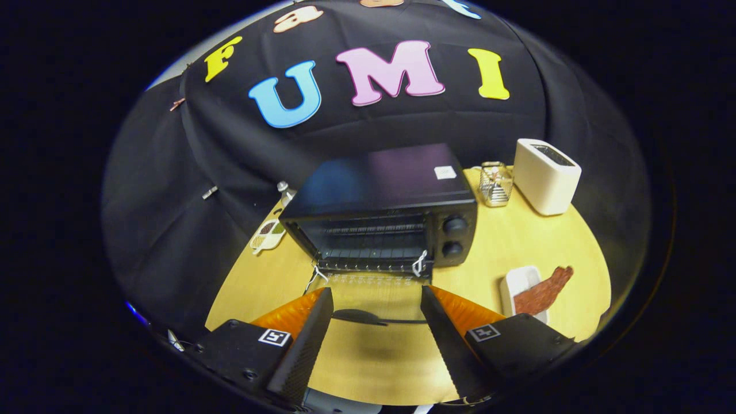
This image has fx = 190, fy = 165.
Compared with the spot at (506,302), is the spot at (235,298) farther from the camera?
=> yes
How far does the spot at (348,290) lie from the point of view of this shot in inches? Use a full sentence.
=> The distance from the camera to the spot at (348,290) is 13.9 inches.
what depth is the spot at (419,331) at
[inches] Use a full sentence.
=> The camera is separated from the spot at (419,331) by 10.0 inches.
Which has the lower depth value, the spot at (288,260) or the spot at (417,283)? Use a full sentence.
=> Between the spot at (288,260) and the spot at (417,283), the lens is nearest to the spot at (417,283).
